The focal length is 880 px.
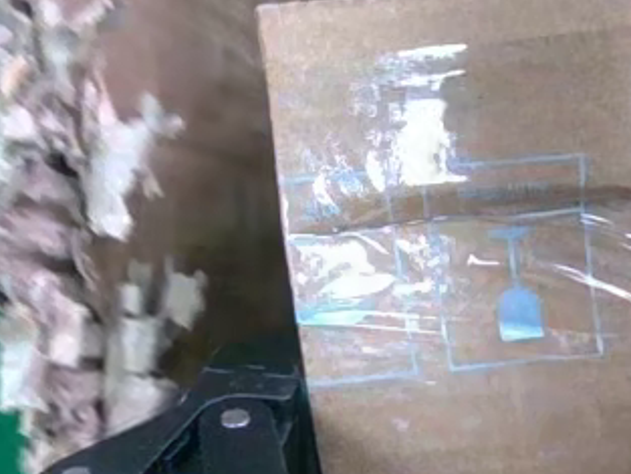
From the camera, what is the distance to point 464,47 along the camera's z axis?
0.13 meters

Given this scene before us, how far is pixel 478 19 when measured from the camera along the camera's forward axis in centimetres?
12.7

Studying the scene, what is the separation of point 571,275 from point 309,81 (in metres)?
0.05

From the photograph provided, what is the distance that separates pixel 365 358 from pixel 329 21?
50 mm

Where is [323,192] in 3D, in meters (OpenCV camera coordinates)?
(0.002, -0.006, 0.131)

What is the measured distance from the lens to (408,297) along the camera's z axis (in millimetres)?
130

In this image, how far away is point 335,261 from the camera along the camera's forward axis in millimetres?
131

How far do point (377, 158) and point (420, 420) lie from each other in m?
0.04

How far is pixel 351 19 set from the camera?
0.425ft

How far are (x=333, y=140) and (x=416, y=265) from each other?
0.02 metres

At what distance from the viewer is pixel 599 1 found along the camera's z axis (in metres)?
0.12

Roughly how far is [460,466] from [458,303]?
25mm

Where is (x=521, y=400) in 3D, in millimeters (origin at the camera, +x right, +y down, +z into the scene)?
(31, 24, 128)

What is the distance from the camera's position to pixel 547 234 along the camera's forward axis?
0.13 metres

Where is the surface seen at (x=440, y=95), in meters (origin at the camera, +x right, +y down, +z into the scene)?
(0.018, -0.020, 0.128)

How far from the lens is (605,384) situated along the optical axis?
126 millimetres

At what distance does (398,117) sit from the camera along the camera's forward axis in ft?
0.42
